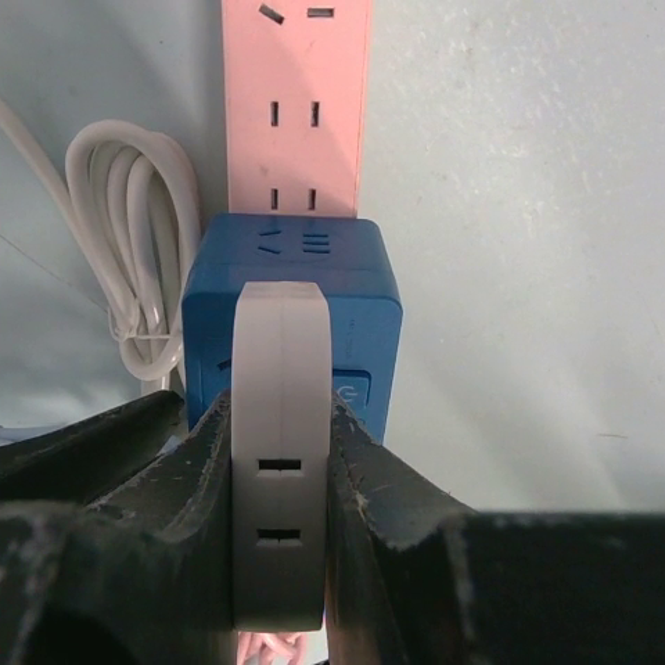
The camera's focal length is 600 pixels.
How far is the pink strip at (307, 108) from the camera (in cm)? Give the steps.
Actual size ~ 4.3 cm
Edges: (226, 108), (363, 108)
Size in the image = 363 - 226 = 137 px
Distance from the camera = focal length * actual size / size in the image = 600 * 4.3 / 137 = 18.8 cm
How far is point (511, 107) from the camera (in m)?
0.214
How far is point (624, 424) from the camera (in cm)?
28.9
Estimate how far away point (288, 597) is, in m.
0.109
